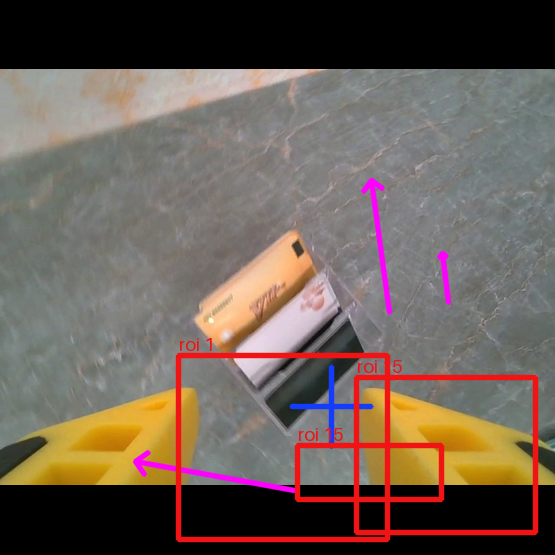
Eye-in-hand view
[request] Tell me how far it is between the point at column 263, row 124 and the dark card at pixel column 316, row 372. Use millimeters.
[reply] 259 mm
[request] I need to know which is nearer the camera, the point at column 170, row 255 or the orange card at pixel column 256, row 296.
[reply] the orange card at pixel column 256, row 296
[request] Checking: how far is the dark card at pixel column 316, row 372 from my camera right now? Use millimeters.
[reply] 242 mm
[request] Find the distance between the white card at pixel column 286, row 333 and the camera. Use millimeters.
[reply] 245 mm
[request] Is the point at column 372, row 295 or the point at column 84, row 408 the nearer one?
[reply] the point at column 84, row 408
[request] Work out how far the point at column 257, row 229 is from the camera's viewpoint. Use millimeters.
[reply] 320 mm
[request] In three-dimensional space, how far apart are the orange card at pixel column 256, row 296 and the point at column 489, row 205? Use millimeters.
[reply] 271 mm
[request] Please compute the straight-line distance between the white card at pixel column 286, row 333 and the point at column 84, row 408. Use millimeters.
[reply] 170 mm
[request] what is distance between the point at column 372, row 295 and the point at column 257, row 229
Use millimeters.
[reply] 122 mm
